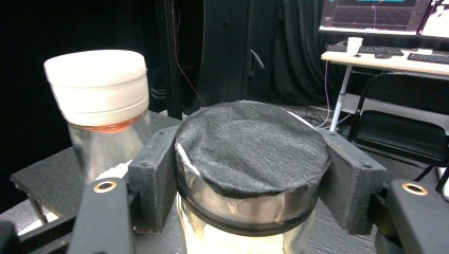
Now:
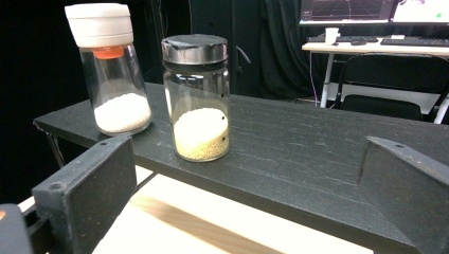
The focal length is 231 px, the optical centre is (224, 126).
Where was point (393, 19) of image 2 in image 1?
[422, 32]
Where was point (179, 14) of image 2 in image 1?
[192, 11]
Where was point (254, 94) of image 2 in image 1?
[264, 98]
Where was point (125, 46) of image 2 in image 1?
[138, 116]
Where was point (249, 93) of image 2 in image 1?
[258, 97]
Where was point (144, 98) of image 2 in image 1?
hidden
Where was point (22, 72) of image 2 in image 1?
[21, 68]
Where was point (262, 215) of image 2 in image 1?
out of view
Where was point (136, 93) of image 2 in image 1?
hidden
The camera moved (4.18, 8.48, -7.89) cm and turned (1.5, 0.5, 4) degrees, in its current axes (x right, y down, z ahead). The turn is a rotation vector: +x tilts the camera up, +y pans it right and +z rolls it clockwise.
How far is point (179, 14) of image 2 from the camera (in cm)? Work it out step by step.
Same point in image 1: (192, 11)
Lens distortion: small
With the camera's turn undone = (192, 11) rotated by (-1.5, -0.5, -4) degrees = (183, 21)
Disparity in y = 21 - 14 = 7 px, too small to triangulate
Estimated depth ≈ 164.8 cm
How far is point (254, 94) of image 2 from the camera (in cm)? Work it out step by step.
Same point in image 1: (264, 98)
Lens distortion: small
With the camera's turn undone = (264, 98) rotated by (-1.5, -0.5, -4) degrees = (260, 102)
Disparity in y = 102 - 94 = 8 px, too small to triangulate
Estimated depth ≈ 228.5 cm
